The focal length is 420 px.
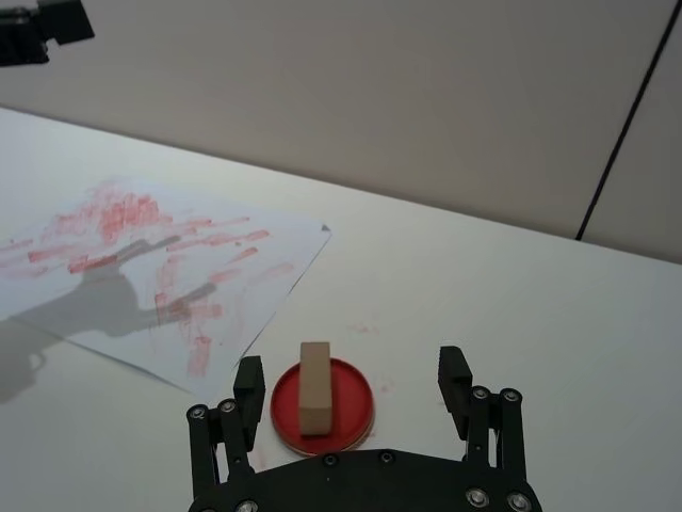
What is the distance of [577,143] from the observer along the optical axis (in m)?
0.359

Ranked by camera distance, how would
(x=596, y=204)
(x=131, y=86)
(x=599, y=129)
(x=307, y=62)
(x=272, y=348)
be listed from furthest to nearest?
1. (x=131, y=86)
2. (x=307, y=62)
3. (x=596, y=204)
4. (x=599, y=129)
5. (x=272, y=348)

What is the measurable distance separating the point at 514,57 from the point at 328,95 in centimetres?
17.9

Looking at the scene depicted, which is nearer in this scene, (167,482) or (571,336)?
(167,482)

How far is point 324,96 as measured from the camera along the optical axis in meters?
0.434

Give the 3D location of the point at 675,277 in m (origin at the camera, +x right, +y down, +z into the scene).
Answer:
(0.295, 0.019, 0.365)

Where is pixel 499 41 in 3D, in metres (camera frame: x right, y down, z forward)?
(0.130, -0.174, 0.337)

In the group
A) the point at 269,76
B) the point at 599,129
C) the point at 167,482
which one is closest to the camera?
the point at 167,482

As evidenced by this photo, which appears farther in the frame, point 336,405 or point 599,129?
point 599,129

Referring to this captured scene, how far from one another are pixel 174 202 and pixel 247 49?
0.181 m

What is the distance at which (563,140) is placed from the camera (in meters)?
0.363

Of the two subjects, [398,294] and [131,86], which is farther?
[131,86]

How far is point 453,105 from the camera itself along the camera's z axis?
384 millimetres

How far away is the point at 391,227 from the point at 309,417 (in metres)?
0.236

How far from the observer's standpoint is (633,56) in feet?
1.003

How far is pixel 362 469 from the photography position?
0.107m

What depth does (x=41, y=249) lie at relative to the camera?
40.2 centimetres

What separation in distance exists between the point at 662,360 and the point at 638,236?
0.131 meters

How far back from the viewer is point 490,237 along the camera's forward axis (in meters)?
0.412

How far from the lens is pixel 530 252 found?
39.5 cm

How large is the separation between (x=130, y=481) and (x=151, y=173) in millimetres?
370

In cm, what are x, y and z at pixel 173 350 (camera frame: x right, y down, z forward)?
(-12.3, 7.0, 31.0)

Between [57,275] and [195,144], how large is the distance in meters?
0.252
